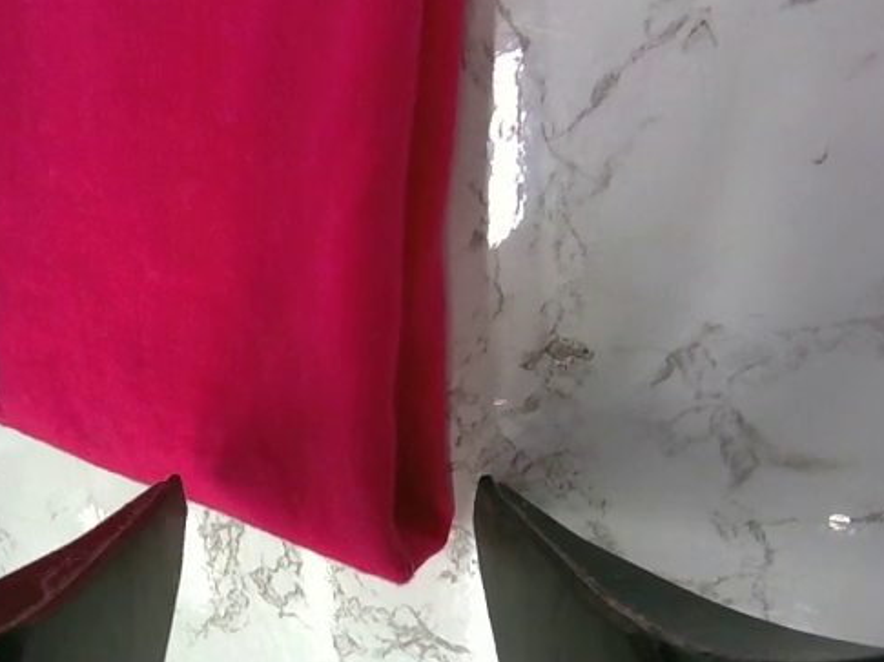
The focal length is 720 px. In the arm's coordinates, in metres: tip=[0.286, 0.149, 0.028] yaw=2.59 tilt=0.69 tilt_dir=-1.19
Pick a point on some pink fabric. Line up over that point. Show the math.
Pink fabric: pixel (168, 175)
Going straight down, the gripper lands at: (328, 500)
Offset right in the picture ≈ -0.039 m
Offset up in the picture ≈ 0.062 m
Picture right, in the arm's axes = (cos(yaw), sin(yaw)) = (cos(2.59), sin(2.59)) = (-0.852, 0.524)
Picture up, in the arm's axes = (-sin(yaw), cos(yaw)) = (-0.524, -0.852)
Move = offset right × picture right + offset up × picture up = -0.039 × (-0.852, 0.524) + 0.062 × (-0.524, -0.852) = (0.001, -0.073) m
Goal = tip + move = (0.286, 0.149) + (0.001, -0.073) = (0.287, 0.076) m
Length of the move = √(0.001² + (-0.073)²) = 0.073 m
Lined up to begin with (within 0.02 m)? 0.073 ≥ 0.02, so no
